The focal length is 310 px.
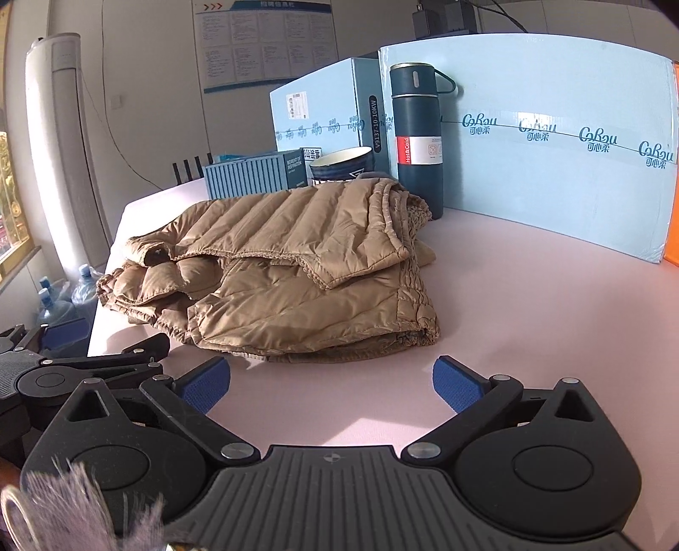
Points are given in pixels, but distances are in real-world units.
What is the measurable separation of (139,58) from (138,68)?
77mm

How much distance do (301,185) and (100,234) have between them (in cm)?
141.5

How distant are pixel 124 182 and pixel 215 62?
1.060 meters

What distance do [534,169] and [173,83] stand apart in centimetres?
223.3

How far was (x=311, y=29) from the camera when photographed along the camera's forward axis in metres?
1.992

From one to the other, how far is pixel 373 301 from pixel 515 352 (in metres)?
0.106

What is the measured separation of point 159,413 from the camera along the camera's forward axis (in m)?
0.069

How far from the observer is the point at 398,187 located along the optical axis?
0.330m

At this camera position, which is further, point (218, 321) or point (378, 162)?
point (378, 162)

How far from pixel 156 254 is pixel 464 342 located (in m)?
0.302

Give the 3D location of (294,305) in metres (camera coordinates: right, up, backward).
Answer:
(-0.024, -0.016, -0.221)

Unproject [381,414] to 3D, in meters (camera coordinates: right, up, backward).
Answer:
(0.028, -0.071, -0.160)

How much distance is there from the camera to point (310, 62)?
2.124 meters

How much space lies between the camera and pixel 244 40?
1773 mm

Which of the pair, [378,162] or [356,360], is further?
[378,162]

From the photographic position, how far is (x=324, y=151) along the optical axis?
0.705m

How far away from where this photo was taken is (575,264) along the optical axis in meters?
0.276

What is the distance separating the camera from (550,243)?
0.328 metres

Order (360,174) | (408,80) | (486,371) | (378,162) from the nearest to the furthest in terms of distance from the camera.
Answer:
1. (486,371)
2. (408,80)
3. (360,174)
4. (378,162)

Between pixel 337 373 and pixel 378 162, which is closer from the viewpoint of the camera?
pixel 337 373

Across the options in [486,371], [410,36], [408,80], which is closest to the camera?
[486,371]

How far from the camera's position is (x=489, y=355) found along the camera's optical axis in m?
0.186

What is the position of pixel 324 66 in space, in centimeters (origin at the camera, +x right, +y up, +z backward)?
(-4.2, 180.3, -219.4)
